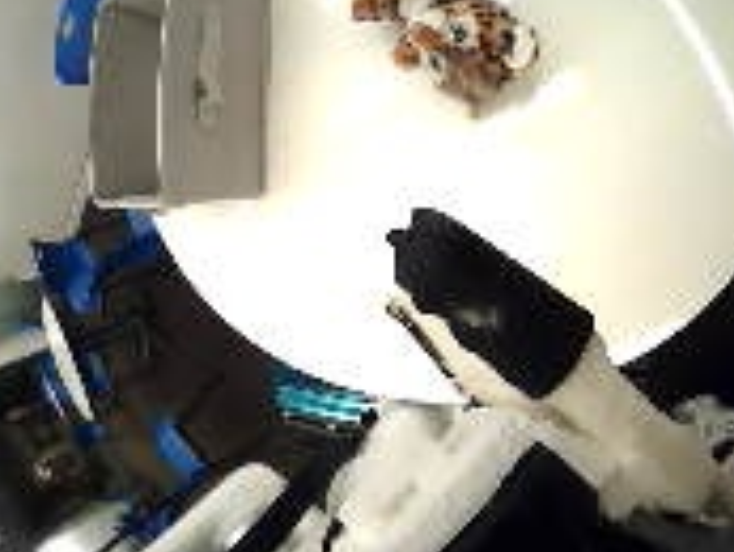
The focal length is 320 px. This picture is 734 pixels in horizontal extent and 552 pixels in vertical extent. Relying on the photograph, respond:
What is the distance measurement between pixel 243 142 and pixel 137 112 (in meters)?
0.234

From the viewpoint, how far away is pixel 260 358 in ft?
5.484

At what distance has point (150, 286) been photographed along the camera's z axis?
2.045 m

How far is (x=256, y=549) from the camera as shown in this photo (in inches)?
12.10

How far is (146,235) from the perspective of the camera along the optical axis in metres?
1.140

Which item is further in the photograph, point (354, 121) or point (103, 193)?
point (103, 193)

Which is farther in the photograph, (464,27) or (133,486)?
(133,486)

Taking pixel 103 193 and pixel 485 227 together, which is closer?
pixel 485 227

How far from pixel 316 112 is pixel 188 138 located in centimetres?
15.2

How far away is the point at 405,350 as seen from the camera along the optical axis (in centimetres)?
37.8

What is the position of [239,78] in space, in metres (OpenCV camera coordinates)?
(-0.149, -0.244, 0.333)

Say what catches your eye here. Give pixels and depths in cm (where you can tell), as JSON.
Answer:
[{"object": "round white table", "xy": [647, 142]}, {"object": "grey open box container", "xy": [188, 70], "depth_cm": 27.1}, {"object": "blue chair", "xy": [86, 14]}]

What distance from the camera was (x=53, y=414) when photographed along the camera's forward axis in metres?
2.912

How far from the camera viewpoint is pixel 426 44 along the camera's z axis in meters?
0.230

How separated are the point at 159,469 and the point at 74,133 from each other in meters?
3.572

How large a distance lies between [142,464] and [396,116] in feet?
16.015

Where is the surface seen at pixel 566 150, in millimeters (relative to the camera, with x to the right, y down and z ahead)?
(185, -113, 260)

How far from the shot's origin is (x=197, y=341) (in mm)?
1913
